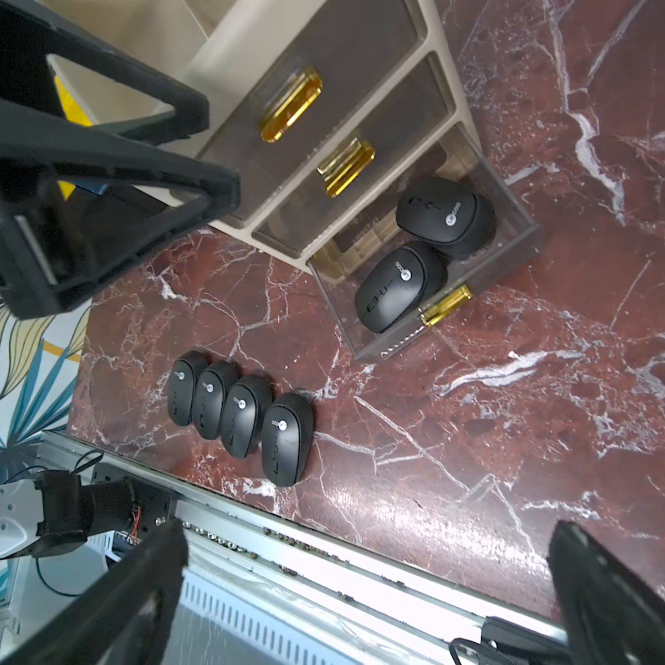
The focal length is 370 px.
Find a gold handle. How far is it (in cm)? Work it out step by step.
Pixel: (301, 93)
Edges: (261, 135), (317, 72)
Span in pixels = √((317 - 261)² + (135 - 72)²) = 84 px
Actual span ≈ 5.0 cm
Distance from the camera = focal length · actual span / span in pixels = 370 · 5.0 / 84 = 22.0 cm
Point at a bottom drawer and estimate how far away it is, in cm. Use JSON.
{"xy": [346, 259], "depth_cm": 44.9}
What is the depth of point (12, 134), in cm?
10.1
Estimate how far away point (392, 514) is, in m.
0.375
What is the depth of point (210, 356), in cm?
53.5
